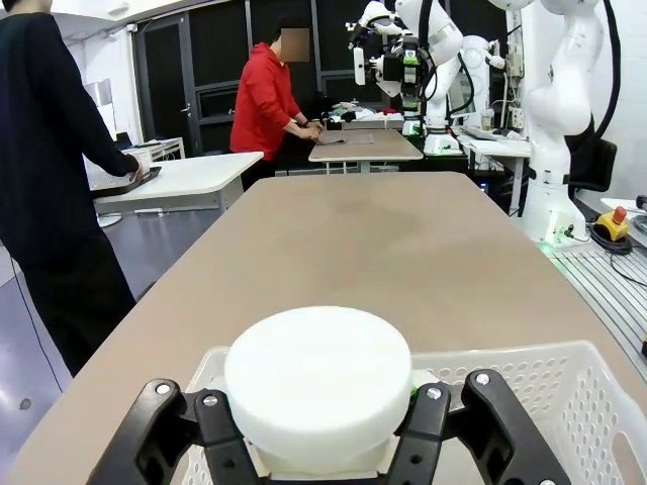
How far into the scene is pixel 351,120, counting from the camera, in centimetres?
Depth: 371.9 cm.
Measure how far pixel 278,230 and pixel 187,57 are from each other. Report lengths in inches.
190.4 in
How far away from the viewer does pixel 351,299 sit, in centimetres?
Close to 43.2 cm.
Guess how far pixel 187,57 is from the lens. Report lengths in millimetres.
It's about 4322 mm away.
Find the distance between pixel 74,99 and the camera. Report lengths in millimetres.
Depth: 750 mm.
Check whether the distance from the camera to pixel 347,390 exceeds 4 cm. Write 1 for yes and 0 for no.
1
